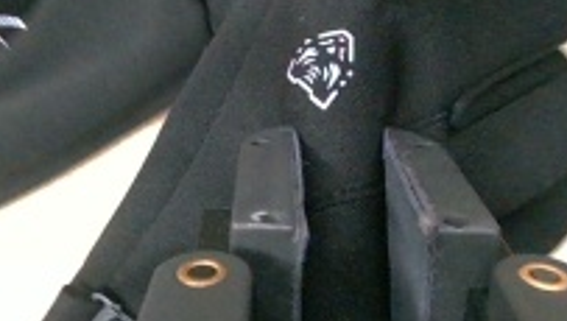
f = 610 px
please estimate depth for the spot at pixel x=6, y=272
Around 0.155 m
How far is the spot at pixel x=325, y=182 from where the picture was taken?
Around 0.095 m
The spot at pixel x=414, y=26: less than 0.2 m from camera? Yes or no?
Yes
